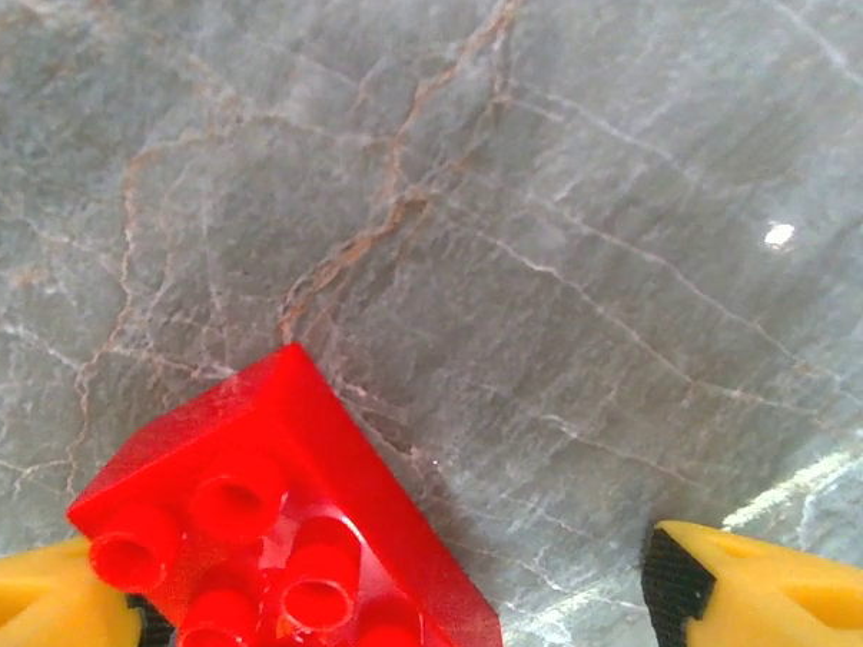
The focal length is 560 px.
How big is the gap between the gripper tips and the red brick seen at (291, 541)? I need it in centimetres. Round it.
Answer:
3
